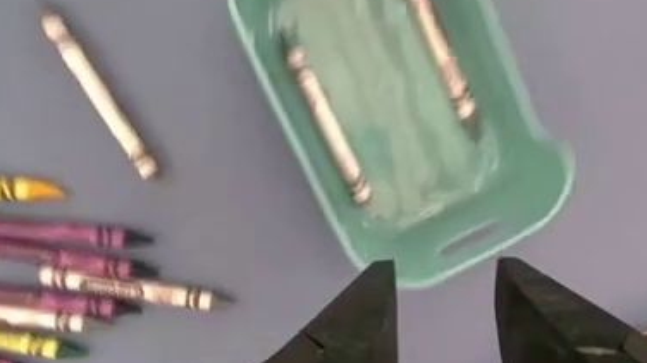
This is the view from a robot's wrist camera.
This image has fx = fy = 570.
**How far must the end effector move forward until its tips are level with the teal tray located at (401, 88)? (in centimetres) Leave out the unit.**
19.0

